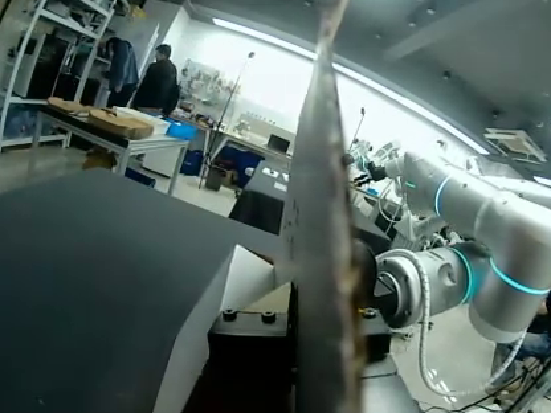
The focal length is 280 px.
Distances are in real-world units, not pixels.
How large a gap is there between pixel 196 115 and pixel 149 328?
454.0cm

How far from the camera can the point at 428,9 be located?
2.247 m

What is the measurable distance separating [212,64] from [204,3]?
111.1 centimetres

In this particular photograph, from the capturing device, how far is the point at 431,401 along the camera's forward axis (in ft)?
3.765

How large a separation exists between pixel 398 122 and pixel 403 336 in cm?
404.9

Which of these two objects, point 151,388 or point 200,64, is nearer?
point 151,388

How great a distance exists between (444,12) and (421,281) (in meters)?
3.098

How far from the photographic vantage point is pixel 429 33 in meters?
2.446

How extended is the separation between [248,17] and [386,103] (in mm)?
2859

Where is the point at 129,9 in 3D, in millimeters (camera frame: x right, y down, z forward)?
(-1957, -2452, 2542)

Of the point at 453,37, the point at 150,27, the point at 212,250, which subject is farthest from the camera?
the point at 150,27

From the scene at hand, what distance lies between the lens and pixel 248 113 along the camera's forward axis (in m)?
4.527

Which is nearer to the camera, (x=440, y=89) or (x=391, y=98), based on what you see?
(x=440, y=89)

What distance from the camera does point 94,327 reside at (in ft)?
0.777

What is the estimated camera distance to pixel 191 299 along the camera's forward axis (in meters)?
0.367

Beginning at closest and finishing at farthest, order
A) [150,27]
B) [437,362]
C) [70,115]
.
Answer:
[70,115] → [437,362] → [150,27]

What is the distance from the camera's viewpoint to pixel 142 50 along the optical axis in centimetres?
318.8

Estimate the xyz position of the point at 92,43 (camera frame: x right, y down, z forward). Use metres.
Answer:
(-2.215, -1.844, 2.319)

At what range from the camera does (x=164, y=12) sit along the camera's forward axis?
3.331 m

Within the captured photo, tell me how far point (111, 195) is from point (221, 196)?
10.341ft

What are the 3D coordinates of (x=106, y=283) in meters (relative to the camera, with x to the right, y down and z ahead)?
(-0.225, 0.105, 0.312)

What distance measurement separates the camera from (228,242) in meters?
0.595

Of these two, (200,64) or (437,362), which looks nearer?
(437,362)
